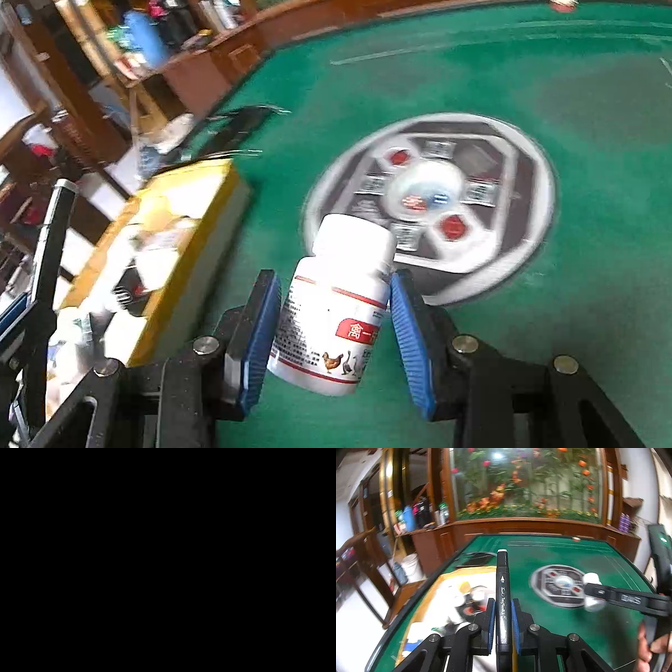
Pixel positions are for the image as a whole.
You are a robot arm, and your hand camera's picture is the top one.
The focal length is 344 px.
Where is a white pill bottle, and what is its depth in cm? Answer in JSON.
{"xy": [337, 304], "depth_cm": 10.3}
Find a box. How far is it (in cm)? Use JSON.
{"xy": [203, 237], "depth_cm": 26.2}
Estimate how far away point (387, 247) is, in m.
0.118
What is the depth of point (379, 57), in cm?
45.2
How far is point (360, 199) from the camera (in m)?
0.269
